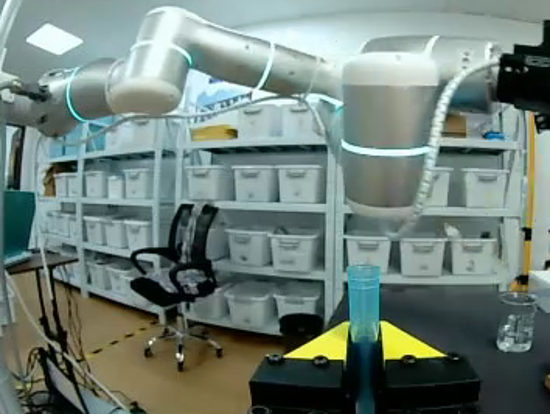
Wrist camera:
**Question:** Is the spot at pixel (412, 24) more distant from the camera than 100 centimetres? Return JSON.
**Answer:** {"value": true}

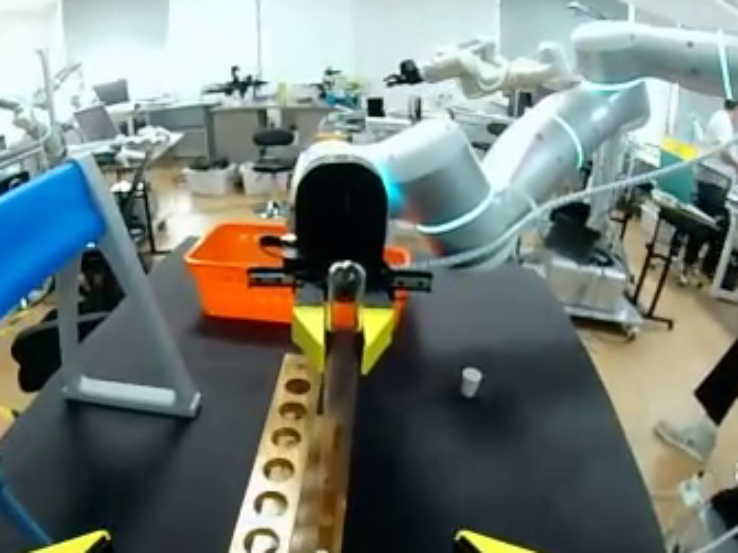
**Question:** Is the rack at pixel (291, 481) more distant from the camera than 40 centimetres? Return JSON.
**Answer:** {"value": false}

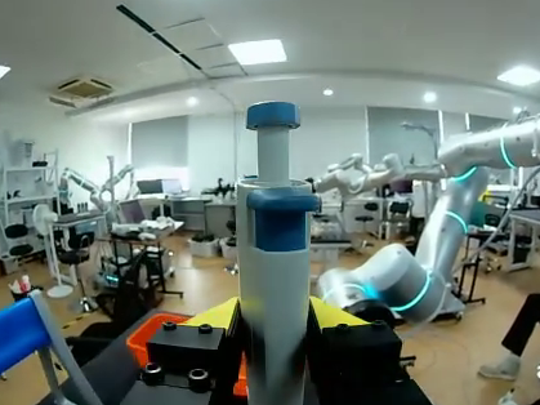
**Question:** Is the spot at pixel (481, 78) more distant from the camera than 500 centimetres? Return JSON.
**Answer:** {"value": false}

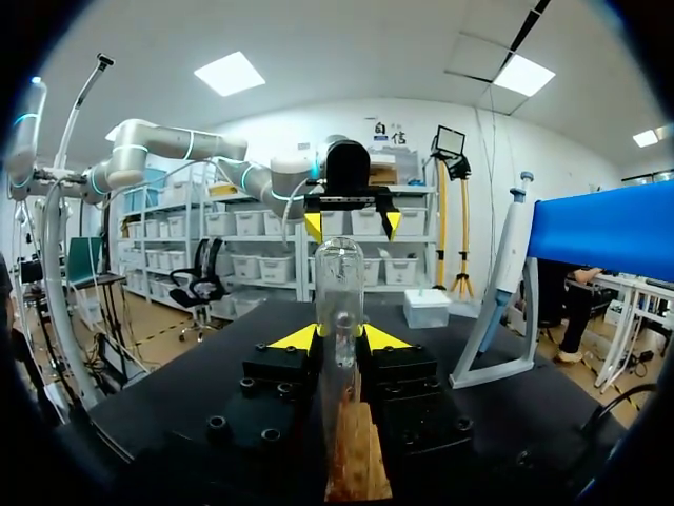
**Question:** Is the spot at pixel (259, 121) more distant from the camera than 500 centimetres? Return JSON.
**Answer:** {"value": false}

